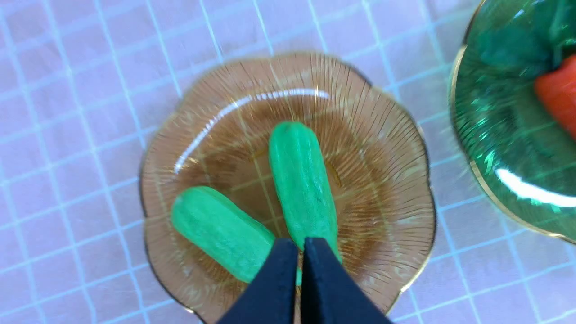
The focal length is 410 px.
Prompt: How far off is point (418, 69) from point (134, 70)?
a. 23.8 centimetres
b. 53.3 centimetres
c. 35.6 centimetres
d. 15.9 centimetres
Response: a

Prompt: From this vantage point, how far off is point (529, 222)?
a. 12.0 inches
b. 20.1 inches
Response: a

